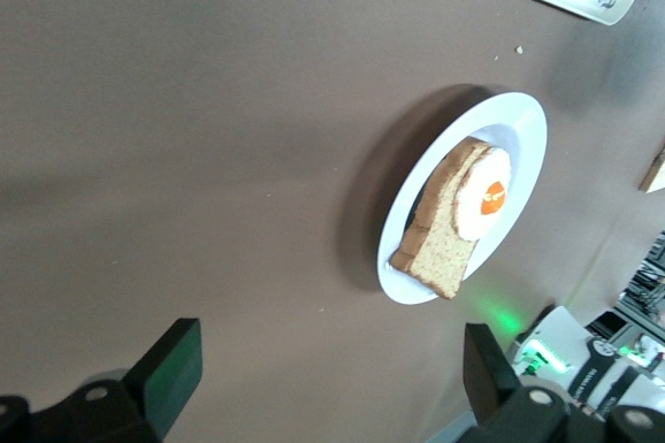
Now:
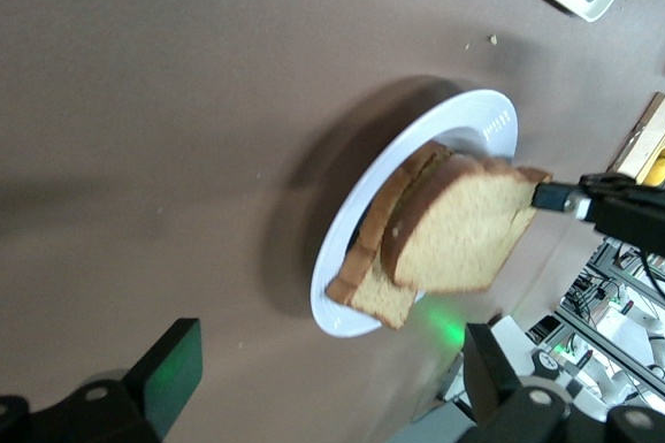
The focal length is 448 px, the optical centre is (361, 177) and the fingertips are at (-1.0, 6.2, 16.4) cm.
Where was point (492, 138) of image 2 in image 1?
[524, 133]
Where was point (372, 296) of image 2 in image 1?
[427, 267]
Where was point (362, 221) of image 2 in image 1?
[416, 204]
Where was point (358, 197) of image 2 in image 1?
[411, 184]
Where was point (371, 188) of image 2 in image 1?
[421, 176]
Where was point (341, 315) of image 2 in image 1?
[402, 283]
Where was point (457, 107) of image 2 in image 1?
[490, 108]
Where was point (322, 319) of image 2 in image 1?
[387, 285]
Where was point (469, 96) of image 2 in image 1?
[500, 98]
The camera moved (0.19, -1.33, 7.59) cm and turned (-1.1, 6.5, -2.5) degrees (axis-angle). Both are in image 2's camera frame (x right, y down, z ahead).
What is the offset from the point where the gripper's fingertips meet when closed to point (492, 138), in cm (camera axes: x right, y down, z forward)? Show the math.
In image 1: (524, 133)
Lens distortion: small
Corrected for the turn = (524, 133) rotated by (1.1, -6.5, 2.5) degrees = (471, 132)
Parallax in x = 471 - 492 = -21 px
Pixels from centre = 471 - 361 = 110 px
Depth = (focal length * move right - pixels from centre * move ahead) / parallax = (448 * 0.19 - 110 * 7.59) / (-21) = (85.12 - 834.9) / (-21) = -749.78 / (-21) = 35.7 cm
Right of the camera = (x - centre x) * depth / focal length = (492 - 361) * 35.7 / 448 = 10.4 cm
Down from the camera = (y - centre y) * depth / focal length = (138 - 177) * 35.7 / 448 = -3.1 cm
From the fingertips = (right, down, depth) - fingertips = (10.4, -3.1, 35.7) - (-1.0, 6.2, 16.4) = (11.4, -9.3, 19.3) cm
Between the fingers? no
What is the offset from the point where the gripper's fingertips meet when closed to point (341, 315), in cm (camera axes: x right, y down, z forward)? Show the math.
In image 1: (402, 283)
Lens distortion: small
Corrected for the turn = (402, 283) rotated by (1.1, -6.5, 2.5) degrees = (347, 274)
Parallax in y = 274 - 315 = -41 px
Pixels from centre = 274 - 177 = 97 px
Depth = (focal length * move down - pixels from centre * move ahead) / parallax = (448 * (-1.33) - 97 * 7.59) / (-41) = (-595.84 - 736.23) / (-41) = -1332.07 / (-41) = 32.5 cm
Right of the camera = (x - centre x) * depth / focal length = (341 - 361) * 32.5 / 448 = -1.5 cm
Down from the camera = (y - centre y) * depth / focal length = (315 - 177) * 32.5 / 448 = 10.0 cm
From the fingertips = (right, down, depth) - fingertips = (-1.5, 10.0, 32.5) - (-1.0, 6.2, 16.4) = (-0.5, 3.8, 16.1) cm
Between the fingers? no
